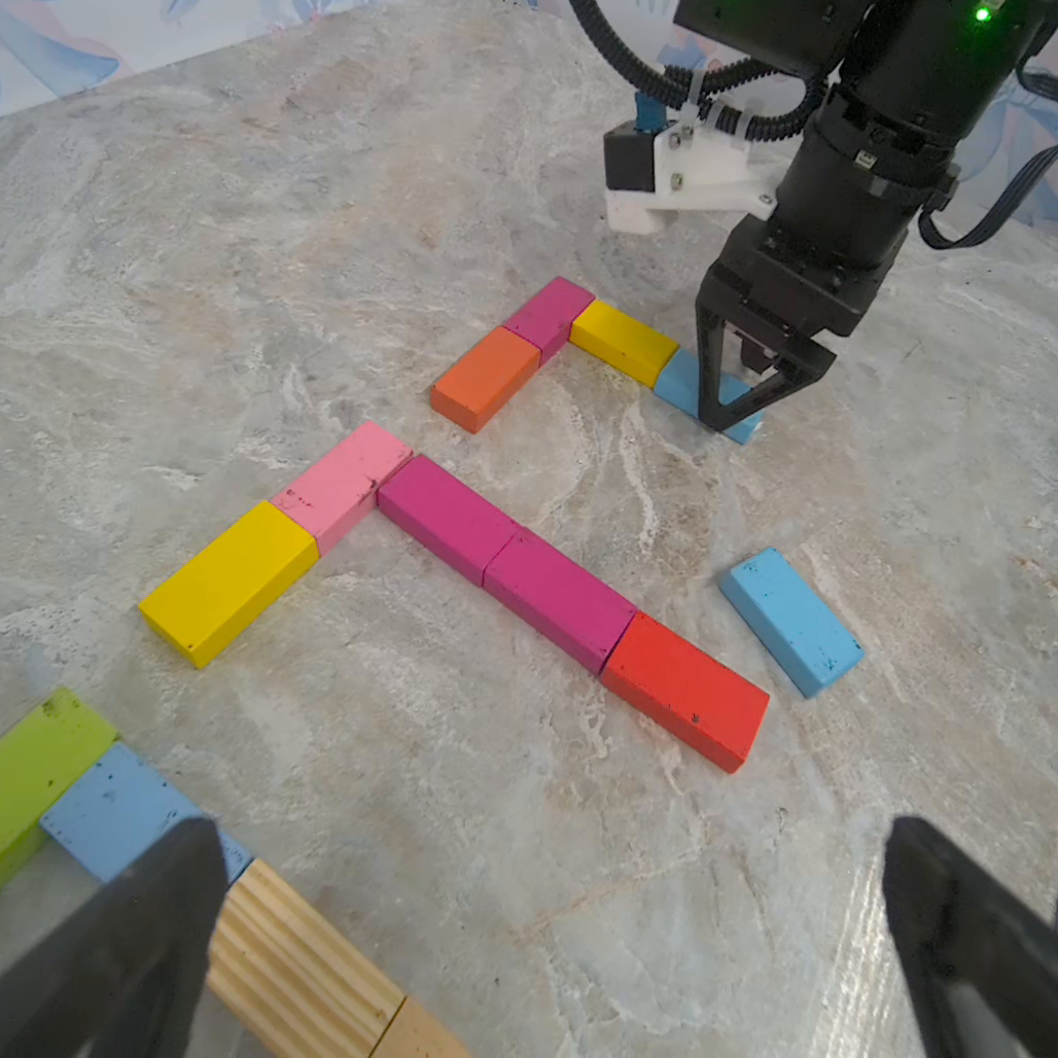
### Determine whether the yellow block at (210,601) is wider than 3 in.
no

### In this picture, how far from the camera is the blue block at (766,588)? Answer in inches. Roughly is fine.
12 in

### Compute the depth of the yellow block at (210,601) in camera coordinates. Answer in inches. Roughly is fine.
10 in

